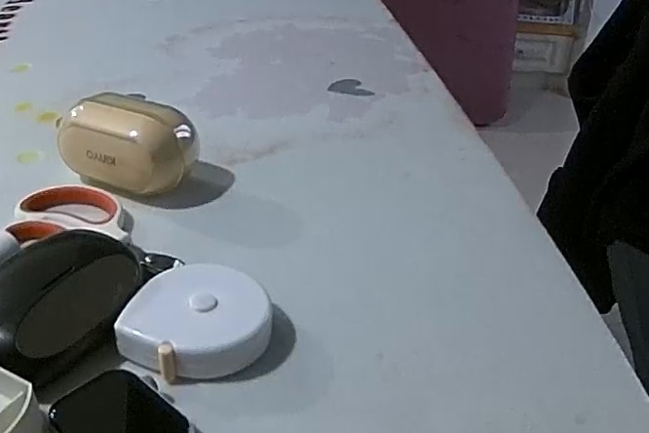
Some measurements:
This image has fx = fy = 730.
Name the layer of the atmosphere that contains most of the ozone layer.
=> The stratosphere
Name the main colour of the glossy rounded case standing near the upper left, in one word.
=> Beige
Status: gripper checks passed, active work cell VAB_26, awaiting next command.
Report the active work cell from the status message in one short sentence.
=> The active work cell is VAB_26.
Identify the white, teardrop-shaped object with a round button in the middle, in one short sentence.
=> It looks like a small retractable tape measure.
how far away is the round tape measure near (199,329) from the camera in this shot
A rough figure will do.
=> 25 cm
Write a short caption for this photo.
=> Small everyday items on a stained tabletop
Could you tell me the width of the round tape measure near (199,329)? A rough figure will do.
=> 6 cm
